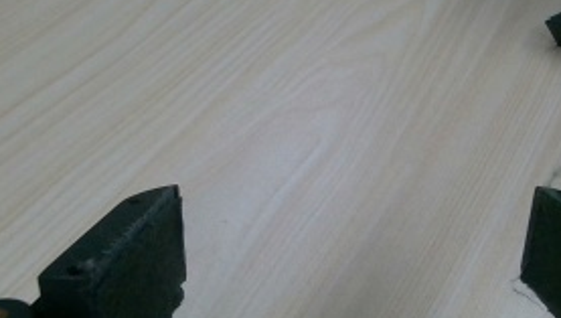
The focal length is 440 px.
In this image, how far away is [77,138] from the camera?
225 millimetres

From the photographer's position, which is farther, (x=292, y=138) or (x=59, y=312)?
(x=292, y=138)

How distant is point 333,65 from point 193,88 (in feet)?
0.25

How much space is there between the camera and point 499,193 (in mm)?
199

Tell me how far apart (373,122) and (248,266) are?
0.10 m

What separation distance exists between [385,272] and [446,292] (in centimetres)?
2.6

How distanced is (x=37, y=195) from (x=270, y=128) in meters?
0.11

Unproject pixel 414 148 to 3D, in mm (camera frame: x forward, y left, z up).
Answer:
(215, -67, 5)

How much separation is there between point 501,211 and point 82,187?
194mm

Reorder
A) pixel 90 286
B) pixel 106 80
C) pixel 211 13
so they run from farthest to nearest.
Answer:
pixel 211 13 → pixel 106 80 → pixel 90 286

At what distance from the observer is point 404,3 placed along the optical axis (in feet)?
0.90

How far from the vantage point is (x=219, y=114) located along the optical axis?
231mm

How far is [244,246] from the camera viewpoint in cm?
19.1

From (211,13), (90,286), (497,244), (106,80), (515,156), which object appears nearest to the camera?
(90,286)

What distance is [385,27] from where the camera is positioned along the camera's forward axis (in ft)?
0.86

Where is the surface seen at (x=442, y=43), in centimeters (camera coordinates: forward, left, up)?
(25.4, -9.5, 6.8)

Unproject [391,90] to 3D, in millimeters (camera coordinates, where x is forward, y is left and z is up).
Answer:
(236, -61, 37)

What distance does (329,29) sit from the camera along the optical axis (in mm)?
263

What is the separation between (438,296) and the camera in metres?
0.17

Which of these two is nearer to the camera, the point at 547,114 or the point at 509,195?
the point at 509,195

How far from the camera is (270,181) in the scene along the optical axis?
0.682ft

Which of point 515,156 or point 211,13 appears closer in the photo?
point 515,156

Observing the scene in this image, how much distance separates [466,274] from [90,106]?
0.20m
